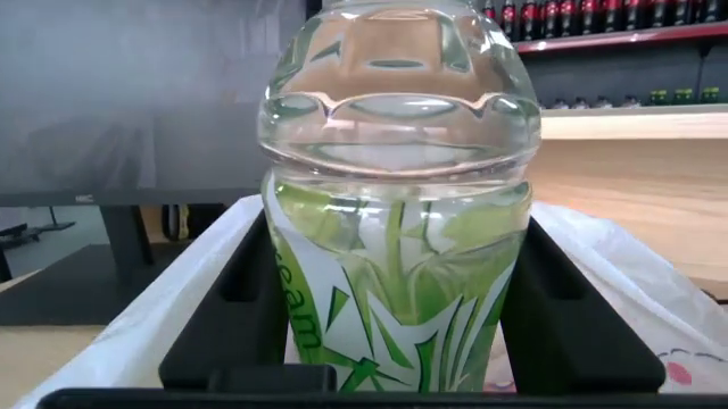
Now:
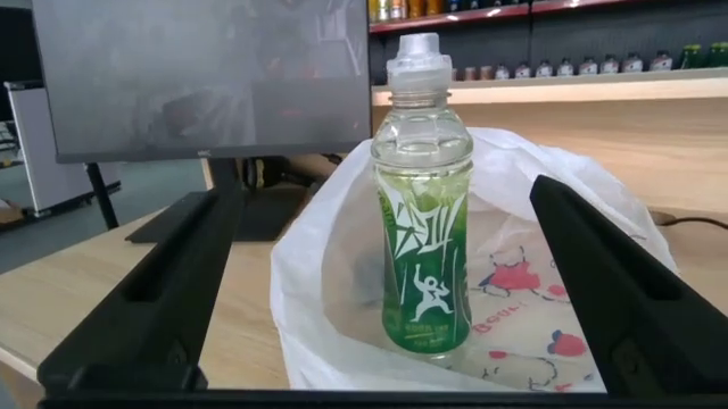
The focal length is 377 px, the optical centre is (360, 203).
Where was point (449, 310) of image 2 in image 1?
out of view
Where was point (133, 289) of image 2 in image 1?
on the gripper
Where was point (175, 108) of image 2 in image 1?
[47, 138]
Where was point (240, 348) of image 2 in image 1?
out of view
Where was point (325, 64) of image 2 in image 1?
[250, 85]
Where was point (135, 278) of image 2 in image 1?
on the gripper
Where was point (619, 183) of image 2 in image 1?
[667, 264]
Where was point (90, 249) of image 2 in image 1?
out of view
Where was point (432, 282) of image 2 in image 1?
out of view
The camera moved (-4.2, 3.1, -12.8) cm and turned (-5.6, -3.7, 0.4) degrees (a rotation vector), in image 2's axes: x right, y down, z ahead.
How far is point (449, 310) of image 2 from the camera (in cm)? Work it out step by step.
In image 1: out of view, so can't triangulate
Estimated depth: about 26.2 cm
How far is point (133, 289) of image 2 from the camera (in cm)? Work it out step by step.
In image 1: it moves with the camera, so can't triangulate
Estimated depth: about 7.8 cm
